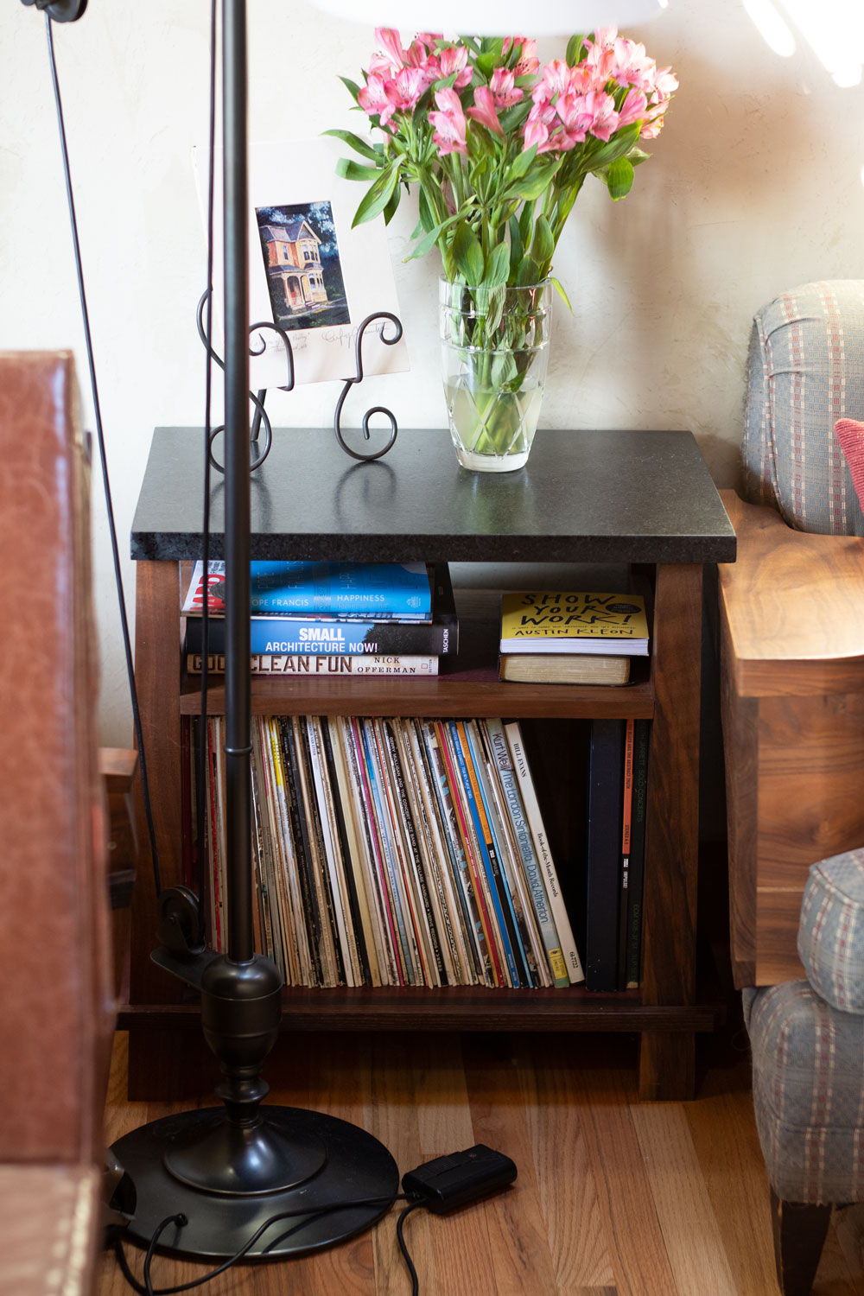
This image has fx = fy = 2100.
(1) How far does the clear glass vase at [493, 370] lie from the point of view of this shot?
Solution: 2334 mm
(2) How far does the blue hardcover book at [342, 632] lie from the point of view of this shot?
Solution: 2291 mm
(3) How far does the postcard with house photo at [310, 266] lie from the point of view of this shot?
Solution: 2420 mm
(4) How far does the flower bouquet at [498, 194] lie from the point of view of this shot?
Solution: 2261 mm
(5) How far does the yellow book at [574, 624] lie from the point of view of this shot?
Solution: 2318 mm
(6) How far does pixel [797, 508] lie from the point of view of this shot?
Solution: 2444 mm
